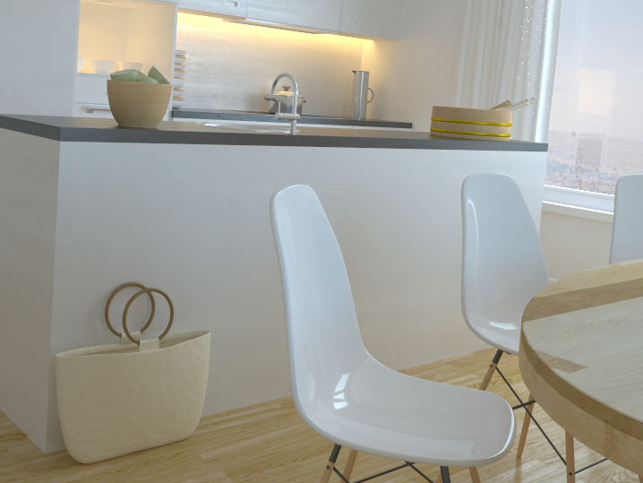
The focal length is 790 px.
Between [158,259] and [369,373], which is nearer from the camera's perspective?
[369,373]

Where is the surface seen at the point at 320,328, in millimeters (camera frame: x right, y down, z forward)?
(-3, 184, 1717)

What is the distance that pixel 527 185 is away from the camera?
12.1ft

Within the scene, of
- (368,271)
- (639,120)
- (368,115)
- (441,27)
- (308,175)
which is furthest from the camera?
(368,115)

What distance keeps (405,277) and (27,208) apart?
152 centimetres

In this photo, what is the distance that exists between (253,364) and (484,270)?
0.92m

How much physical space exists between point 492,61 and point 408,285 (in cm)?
237

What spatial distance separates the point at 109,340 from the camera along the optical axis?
2411mm

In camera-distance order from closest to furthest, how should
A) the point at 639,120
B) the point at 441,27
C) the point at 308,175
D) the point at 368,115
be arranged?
1. the point at 308,175
2. the point at 639,120
3. the point at 441,27
4. the point at 368,115

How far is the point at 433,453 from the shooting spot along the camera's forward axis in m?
1.47

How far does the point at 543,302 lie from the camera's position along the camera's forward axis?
1.56 m

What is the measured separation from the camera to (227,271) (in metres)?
2.65

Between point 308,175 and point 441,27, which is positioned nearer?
point 308,175

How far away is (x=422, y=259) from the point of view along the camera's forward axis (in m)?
3.30

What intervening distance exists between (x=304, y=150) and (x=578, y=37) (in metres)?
2.78

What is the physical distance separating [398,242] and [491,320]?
927mm

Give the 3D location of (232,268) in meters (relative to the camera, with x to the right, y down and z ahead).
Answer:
(-0.30, 0.09, 2.66)

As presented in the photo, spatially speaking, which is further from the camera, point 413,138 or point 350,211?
point 413,138

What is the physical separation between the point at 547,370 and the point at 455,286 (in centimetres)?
231

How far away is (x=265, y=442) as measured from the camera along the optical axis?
100 inches

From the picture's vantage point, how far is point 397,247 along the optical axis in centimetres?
318

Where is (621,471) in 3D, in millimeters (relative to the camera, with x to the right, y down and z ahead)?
(930, 710, 2568)

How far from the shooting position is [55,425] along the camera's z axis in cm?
235
